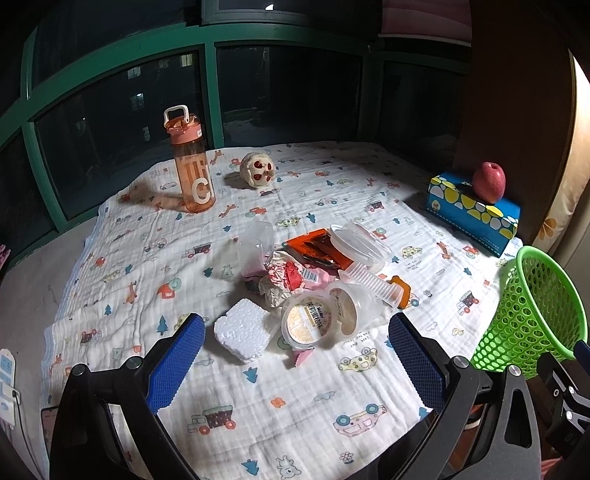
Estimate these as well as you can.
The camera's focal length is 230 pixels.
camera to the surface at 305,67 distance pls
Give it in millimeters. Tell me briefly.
From where the picture was taken, the surface at 305,67 is about 581 millimetres away.
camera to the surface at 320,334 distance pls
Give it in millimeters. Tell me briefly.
From where the picture was taken, the surface at 320,334 is about 248 millimetres away.
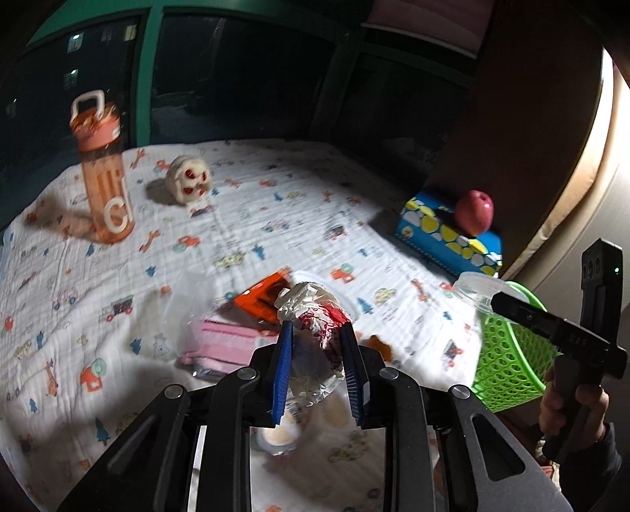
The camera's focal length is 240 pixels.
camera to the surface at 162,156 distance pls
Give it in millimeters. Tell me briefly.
From where the picture was taken, the surface at 162,156 is about 444 millimetres away.
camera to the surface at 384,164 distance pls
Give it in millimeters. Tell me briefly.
From where the picture was taken, the surface at 384,164 is about 728 millimetres away.
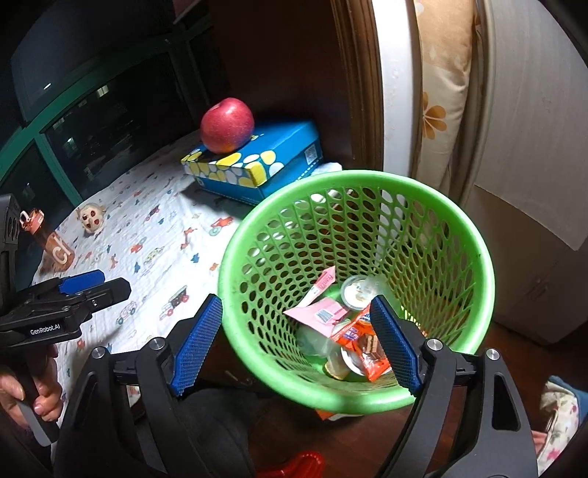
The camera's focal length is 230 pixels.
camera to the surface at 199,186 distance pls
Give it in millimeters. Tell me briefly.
From where the picture was taken, the surface at 199,186 is about 463 millimetres away.
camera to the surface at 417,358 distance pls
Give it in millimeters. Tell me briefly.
From where the picture was taken, the surface at 417,358 is about 65 millimetres away.
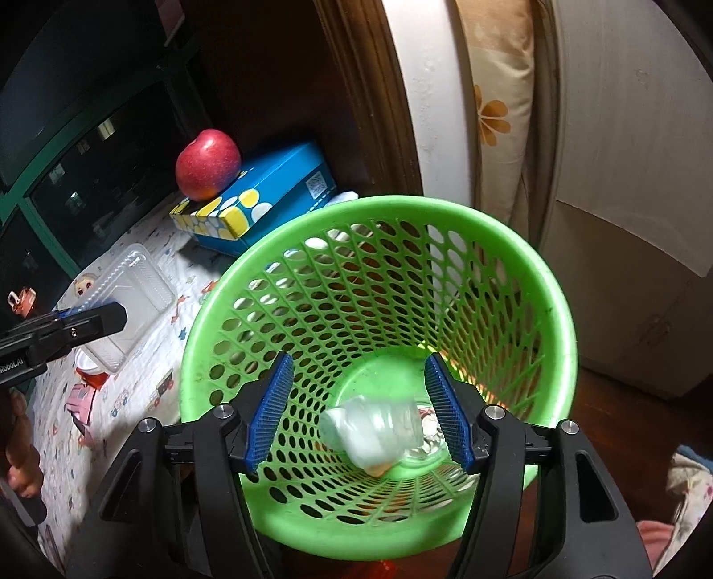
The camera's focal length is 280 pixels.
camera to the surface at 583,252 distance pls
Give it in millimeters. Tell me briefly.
From where the picture was taken, the surface at 583,252 is about 387 millimetres away.
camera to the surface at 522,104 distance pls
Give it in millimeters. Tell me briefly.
From where the picture was taken, the surface at 522,104 is about 348 millimetres away.
